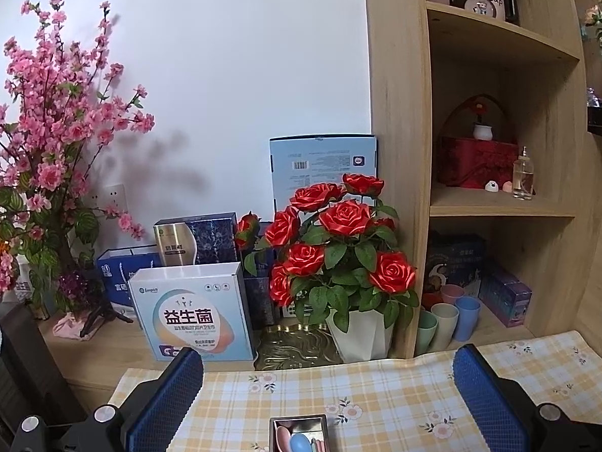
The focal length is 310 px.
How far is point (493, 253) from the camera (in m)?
0.95
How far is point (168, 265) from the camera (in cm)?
73.1
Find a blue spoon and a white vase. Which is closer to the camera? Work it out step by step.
Blue spoon: pixel (301, 446), depth ≈ 45.1 cm
White vase: pixel (366, 341), depth ≈ 63.6 cm
Compare the depths: 45.1 < 63.6
Closer: blue spoon
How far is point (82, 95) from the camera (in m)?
0.64
